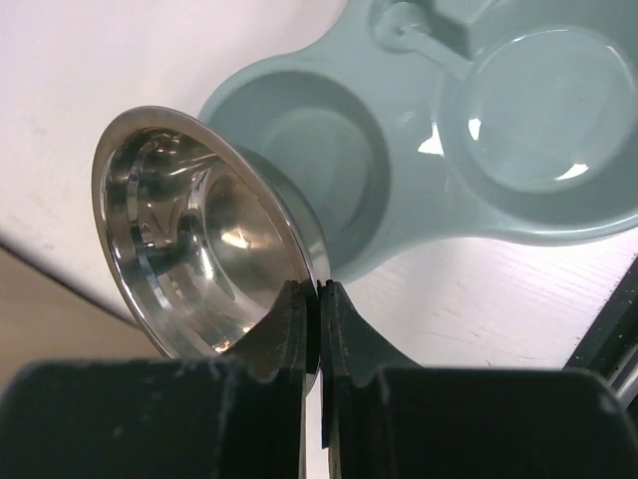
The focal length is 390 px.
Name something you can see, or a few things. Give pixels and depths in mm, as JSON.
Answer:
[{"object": "teal feeder tray", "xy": [419, 129], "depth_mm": 202}, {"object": "steel bowl", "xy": [194, 244], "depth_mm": 199}]

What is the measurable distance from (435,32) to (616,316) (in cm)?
20.6

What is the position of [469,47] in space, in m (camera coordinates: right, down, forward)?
(0.078, -0.103, 0.202)

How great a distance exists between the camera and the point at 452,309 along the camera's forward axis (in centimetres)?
26.4

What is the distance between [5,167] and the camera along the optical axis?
0.341 metres

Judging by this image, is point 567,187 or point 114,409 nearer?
point 114,409

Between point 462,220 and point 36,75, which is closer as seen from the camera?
point 462,220

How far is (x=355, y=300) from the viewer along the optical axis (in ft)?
0.920

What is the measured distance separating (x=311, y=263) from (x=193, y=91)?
0.697 feet

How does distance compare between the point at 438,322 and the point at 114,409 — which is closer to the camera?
the point at 114,409

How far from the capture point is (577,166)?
0.732ft

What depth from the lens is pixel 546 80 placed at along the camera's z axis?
21.6 centimetres

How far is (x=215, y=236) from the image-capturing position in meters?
0.196

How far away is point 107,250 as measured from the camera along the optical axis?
18.9cm

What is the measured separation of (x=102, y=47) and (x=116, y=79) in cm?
2.6

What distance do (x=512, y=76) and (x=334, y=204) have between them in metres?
0.128

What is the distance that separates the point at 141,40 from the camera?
285mm

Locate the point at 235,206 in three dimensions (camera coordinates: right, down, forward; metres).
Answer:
(-0.040, -0.018, 0.184)
